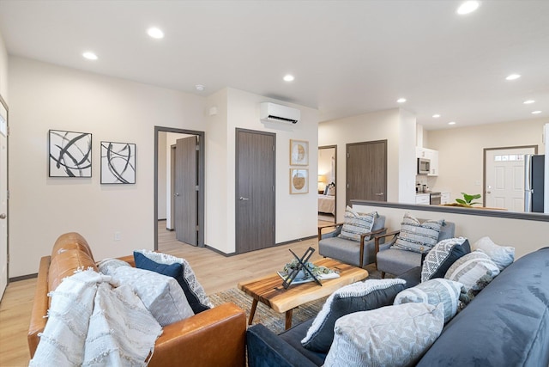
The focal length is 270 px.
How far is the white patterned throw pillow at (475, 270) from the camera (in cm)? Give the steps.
Endpoints: (453, 281), (484, 252)
True span: about 23.9 cm
Span in the image = sqrt((484 - 453)^2 + (281 - 252)^2) = 42 px
Distance from the camera = focal length * true span / span in the image = 270 * 23.9 / 42 = 153.6 cm
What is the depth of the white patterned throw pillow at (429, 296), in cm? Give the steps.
Endpoints: (398, 293), (456, 313)
True span: about 27.2 cm
Span in the image = sqrt((456 - 398)^2 + (313 - 293)^2) = 61 px
Distance from the camera = focal length * true span / span in the image = 270 * 27.2 / 61 = 120.4 cm
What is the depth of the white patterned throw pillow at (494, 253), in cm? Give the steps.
Endpoints: (479, 238), (512, 262)
True span: about 25.4 cm
Span in the image = sqrt((512 - 479)^2 + (262 - 238)^2) = 41 px
Distance from the camera = focal length * true span / span in the image = 270 * 25.4 / 41 = 167.3 cm
